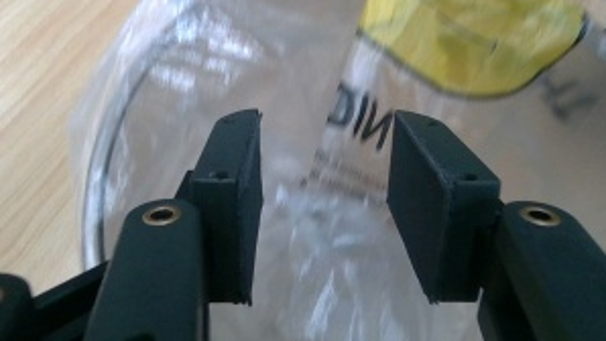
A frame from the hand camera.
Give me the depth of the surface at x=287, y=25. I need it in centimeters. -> 13.6 cm
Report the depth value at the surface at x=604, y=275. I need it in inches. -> 2.4 in
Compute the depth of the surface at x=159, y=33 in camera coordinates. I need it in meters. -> 0.119 m
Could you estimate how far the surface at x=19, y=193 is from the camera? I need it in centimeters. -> 25.3 cm
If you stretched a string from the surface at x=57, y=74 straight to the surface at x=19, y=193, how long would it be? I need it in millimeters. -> 88 mm
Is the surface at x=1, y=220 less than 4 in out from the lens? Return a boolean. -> false
